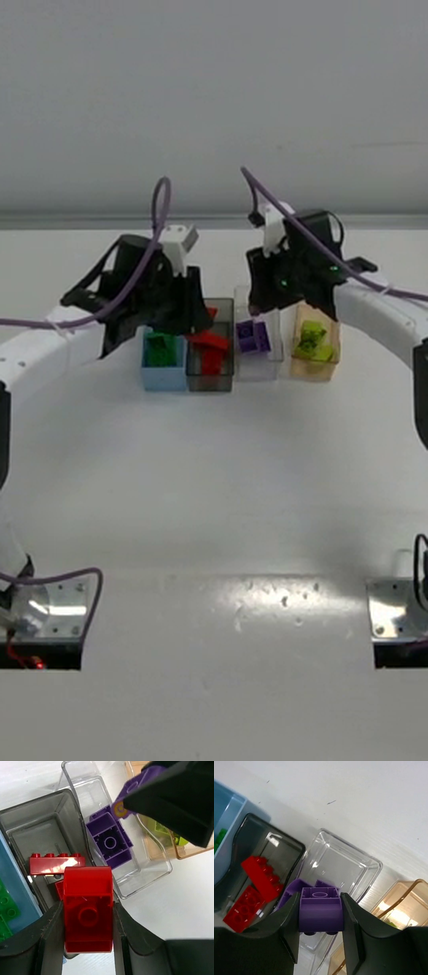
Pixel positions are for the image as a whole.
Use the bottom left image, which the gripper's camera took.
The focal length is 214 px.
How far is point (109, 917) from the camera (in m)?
0.138
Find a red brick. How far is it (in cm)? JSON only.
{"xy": [88, 910], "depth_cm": 13.6}
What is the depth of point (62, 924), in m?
0.122
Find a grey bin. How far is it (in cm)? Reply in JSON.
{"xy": [27, 825], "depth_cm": 26.3}
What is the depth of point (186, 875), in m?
0.352
